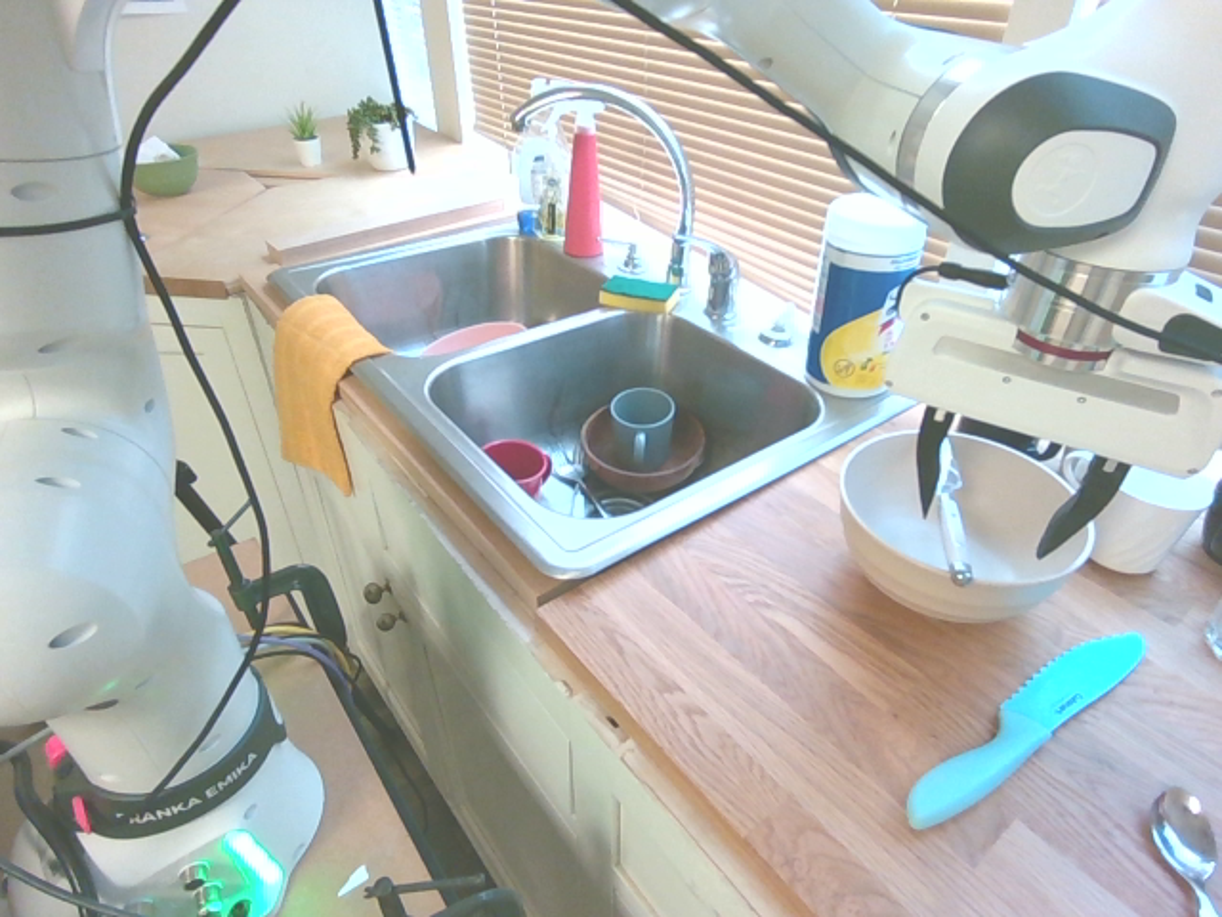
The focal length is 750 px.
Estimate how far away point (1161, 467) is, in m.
0.457
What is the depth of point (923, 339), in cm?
50.0
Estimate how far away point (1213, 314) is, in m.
0.404
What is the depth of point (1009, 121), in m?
0.340
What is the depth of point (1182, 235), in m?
0.393
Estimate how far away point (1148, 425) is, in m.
0.450
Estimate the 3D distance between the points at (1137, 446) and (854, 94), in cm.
27.4
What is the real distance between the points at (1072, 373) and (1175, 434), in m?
0.066
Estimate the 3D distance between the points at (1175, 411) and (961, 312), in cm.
13.2
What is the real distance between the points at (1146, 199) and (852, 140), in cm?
15.6
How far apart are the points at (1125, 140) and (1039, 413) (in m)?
0.187
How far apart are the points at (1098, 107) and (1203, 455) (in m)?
0.229
